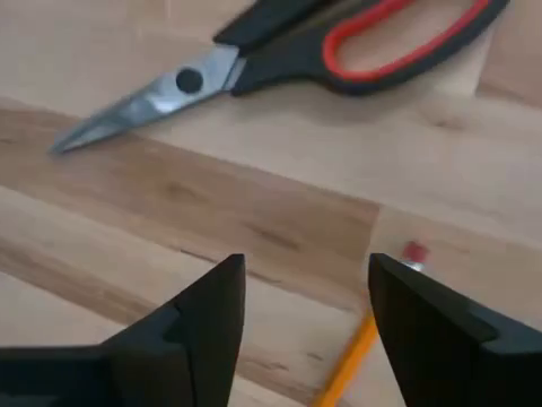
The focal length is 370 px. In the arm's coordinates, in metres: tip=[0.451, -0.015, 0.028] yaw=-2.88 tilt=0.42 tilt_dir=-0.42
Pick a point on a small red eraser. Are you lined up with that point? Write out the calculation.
Small red eraser: pixel (414, 253)
Spot straight below the gripper: (333, 246)
Gap right in the picture ≈ 0.030 m
Gap up in the picture ≈ -0.002 m
Picture right, in the arm's axes = (cos(yaw), sin(yaw)) = (cos(-2.88), sin(-2.88)) = (-0.966, -0.259)
Picture up, in the arm's axes = (-sin(yaw), cos(yaw)) = (0.259, -0.966)
Move = gap right × picture right + gap up × picture up = 0.030 × (-0.966, -0.259) + (-0.002) × (0.259, -0.966) = (-0.029, -0.006) m
Target = tip + move = (0.451, -0.015) + (-0.029, -0.006) = (0.422, -0.021) m
Distance to move = √((-0.029)² + (-0.006)²) = 0.030 m
Lined up (within 0.02 m)? 0.030 ≥ 0.02, so no
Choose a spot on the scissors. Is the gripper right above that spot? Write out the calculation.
Scissors: pixel (256, 58)
Spot straight below the gripper: (333, 246)
Gap right in the picture ≈ -0.028 m
Gap up in the picture ≈ 0.070 m
Picture right, in the arm's axes = (cos(yaw), sin(yaw)) = (cos(-2.88), sin(-2.88)) = (-0.966, -0.259)
Picture up, in the arm's axes = (-sin(yaw), cos(yaw)) = (0.259, -0.966)
Move = gap right × picture right + gap up × picture up = -0.028 × (-0.966, -0.259) + 0.070 × (0.259, -0.966) = (0.045, -0.060) m
Target = tip + move = (0.451, -0.015) + (0.045, -0.060) = (0.496, -0.075) m
Distance to move = √(0.045² + (-0.060)²) = 0.075 m
Lined up (within 0.02 m)? 0.075 ≥ 0.02, so no
